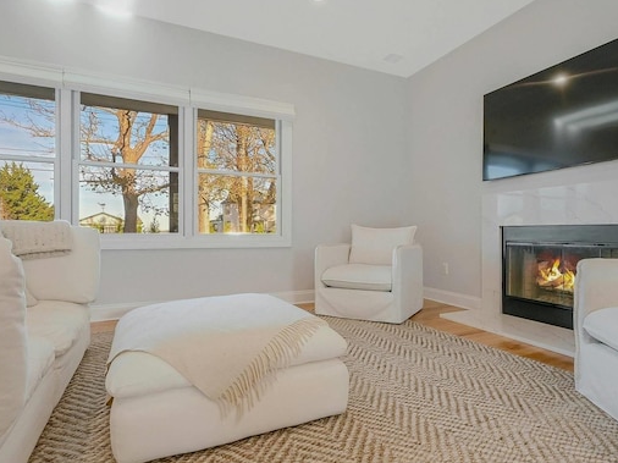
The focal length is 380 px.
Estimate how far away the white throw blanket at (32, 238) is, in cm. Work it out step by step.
Edges: (2, 235), (72, 236)
Real size: about 34.4 cm
Size in the image = sqrt((72 - 2)^2 + (236 - 235)^2) = 70 px
Depth = focal length * real size / size in the image = 380 * 34.4 / 70 = 186.7 cm
